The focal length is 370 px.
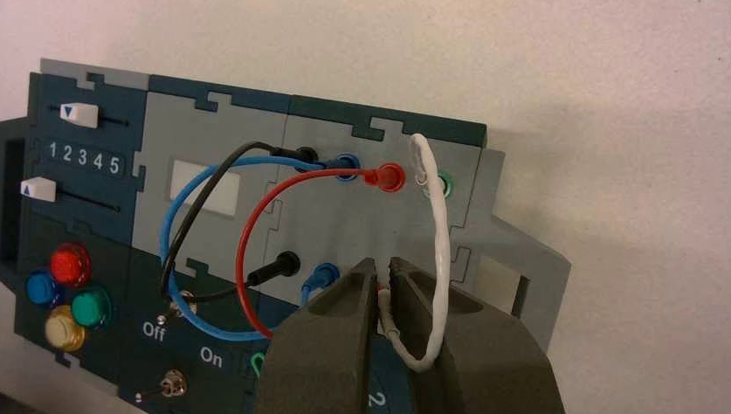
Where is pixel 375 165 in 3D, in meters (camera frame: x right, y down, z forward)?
(0.005, -0.020, 0.178)

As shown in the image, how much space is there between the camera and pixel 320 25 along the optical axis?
25.5cm

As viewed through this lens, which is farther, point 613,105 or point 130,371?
point 130,371

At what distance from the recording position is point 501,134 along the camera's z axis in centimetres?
22.2

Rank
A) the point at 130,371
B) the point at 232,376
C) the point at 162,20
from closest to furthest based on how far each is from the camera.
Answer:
the point at 232,376 < the point at 130,371 < the point at 162,20

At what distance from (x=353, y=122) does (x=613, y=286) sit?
171 mm

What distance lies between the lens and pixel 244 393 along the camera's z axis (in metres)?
0.213

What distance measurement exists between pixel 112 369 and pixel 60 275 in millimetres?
72

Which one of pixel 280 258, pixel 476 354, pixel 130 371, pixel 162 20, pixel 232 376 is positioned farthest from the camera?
pixel 162 20

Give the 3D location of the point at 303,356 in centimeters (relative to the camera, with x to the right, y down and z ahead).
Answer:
(-1.2, 2.9, 7.1)

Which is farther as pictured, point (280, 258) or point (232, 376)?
point (232, 376)

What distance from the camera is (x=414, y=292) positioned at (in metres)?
0.101

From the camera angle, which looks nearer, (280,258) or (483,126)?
(483,126)

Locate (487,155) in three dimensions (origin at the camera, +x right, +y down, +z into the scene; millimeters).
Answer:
(53, -22, 163)

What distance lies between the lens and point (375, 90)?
0.245m

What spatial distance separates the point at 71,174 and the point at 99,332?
11.0cm

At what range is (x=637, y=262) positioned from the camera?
0.204m

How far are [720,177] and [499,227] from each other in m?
0.129

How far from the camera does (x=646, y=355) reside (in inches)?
8.15

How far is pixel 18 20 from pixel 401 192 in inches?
16.68

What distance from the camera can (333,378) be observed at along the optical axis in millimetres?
69

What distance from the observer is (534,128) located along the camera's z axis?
217 mm

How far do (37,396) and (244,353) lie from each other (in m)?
0.391
